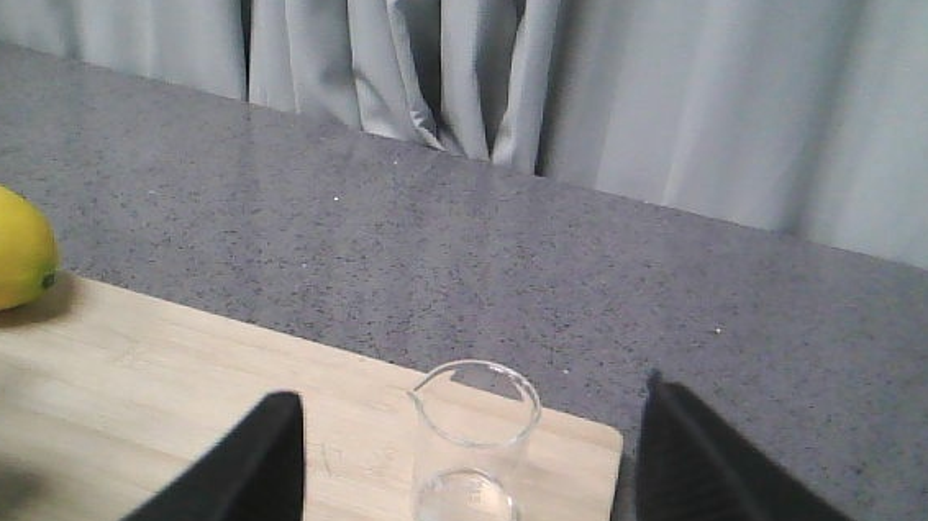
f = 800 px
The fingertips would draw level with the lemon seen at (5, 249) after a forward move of 0.264 m.
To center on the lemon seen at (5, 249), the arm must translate left.
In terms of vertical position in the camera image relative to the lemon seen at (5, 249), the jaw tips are further down.
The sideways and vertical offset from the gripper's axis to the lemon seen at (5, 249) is 0.225 m left and 0.076 m down.
